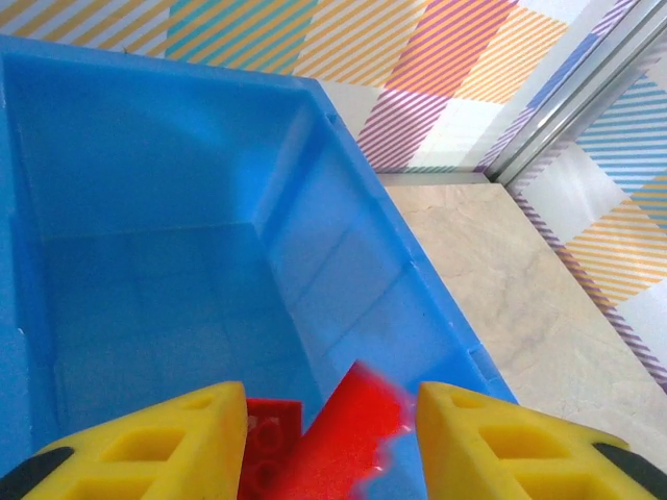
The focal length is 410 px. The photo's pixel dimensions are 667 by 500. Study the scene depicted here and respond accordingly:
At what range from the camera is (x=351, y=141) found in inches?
8.15

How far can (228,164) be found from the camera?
0.24 meters

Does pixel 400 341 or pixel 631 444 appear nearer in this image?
pixel 400 341

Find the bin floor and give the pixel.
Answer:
[156,271]

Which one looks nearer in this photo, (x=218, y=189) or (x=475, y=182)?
(x=218, y=189)

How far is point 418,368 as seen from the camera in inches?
6.74

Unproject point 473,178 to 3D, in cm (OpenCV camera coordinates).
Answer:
(17.9, -8.9, 50.1)

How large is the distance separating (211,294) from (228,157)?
0.08 metres

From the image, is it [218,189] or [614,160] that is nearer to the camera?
[218,189]

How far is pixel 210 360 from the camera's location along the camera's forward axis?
22.2 centimetres

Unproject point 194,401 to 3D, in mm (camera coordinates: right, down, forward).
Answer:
(-26, 30, 80)

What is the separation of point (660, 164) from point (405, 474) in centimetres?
42.7

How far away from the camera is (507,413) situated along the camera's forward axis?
73 millimetres

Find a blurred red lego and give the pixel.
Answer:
[354, 432]

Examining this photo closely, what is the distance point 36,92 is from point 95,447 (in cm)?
15.9

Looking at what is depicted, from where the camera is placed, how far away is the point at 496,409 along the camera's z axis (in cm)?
7.5

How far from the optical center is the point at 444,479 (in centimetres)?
7.4

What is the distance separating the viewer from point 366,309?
0.20 metres
